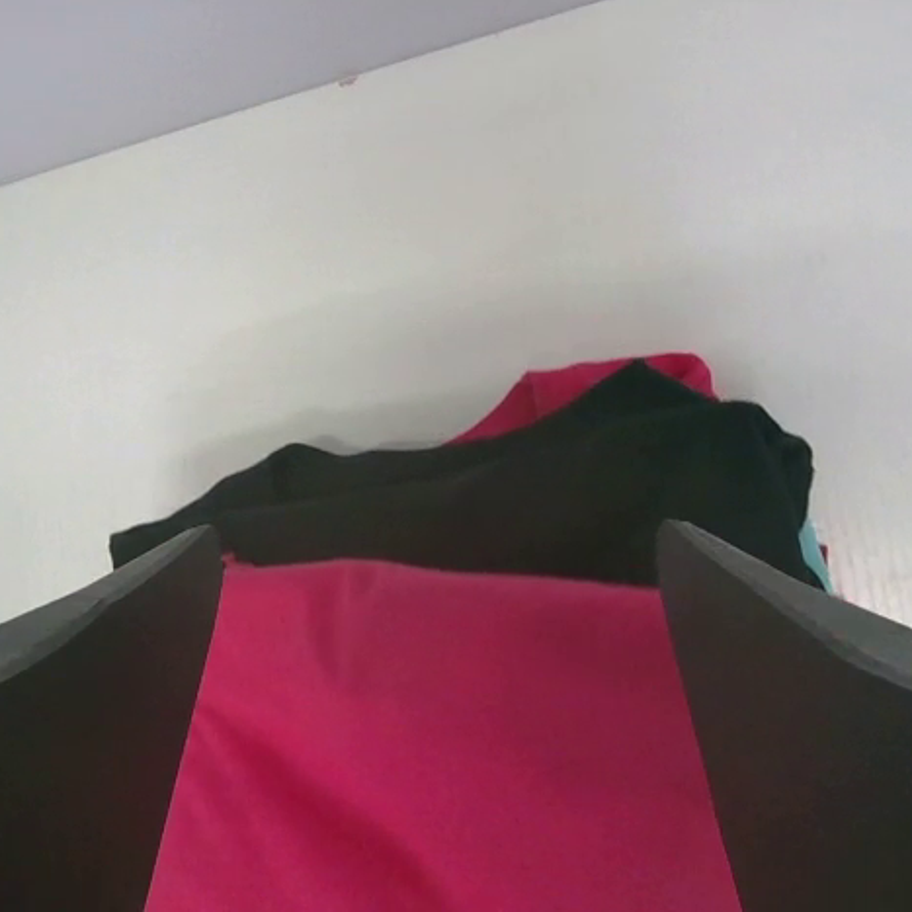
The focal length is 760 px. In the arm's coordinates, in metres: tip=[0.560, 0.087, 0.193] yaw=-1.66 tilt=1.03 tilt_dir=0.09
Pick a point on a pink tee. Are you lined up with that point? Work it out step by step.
Pink tee: at (442, 758)
Spot straight below the gripper: (525, 544)
Gap right in the picture ≈ -0.018 m
Gap up in the picture ≈ -0.059 m
Picture right, in the arm's axes = (cos(yaw), sin(yaw)) = (cos(-1.66), sin(-1.66)) = (-0.089, -0.996)
Picture up, in the arm's axes = (-sin(yaw), cos(yaw)) = (0.996, -0.089)
Move = gap right × picture right + gap up × picture up = -0.018 × (-0.089, -0.996) + (-0.059) × (0.996, -0.089) = (-0.057, 0.023) m
Goal = tip + move = (0.560, 0.087) + (-0.057, 0.023) = (0.503, 0.110) m
Length of the move = √((-0.057)² + 0.023²) = 0.061 m
Lined up (within 0.02 m)? 0.061 ≥ 0.02, so no
